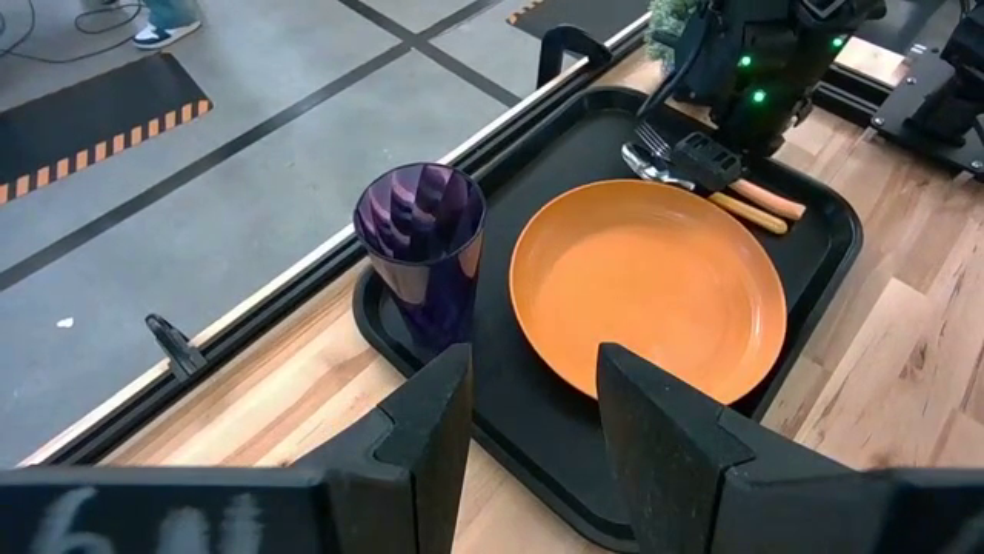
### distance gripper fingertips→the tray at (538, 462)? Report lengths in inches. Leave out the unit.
12.9

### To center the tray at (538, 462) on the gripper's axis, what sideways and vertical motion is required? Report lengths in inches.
right by 1.0 and down by 8.8

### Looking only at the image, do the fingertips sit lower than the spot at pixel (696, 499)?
no

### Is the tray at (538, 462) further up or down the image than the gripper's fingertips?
down

